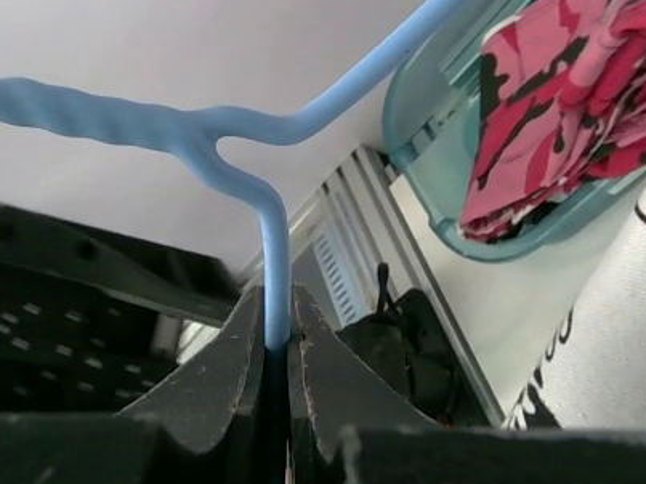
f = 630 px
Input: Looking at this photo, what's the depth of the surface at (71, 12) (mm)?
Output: Roughly 531 millimeters.
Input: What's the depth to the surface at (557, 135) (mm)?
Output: Close to 408 millimeters.
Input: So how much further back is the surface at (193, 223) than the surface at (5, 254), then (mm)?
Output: My estimate is 565 millimeters.
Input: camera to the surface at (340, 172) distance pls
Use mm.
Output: The surface at (340, 172) sits about 794 millimeters away.
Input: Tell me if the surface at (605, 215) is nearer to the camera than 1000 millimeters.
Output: yes
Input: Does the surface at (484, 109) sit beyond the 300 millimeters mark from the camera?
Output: yes
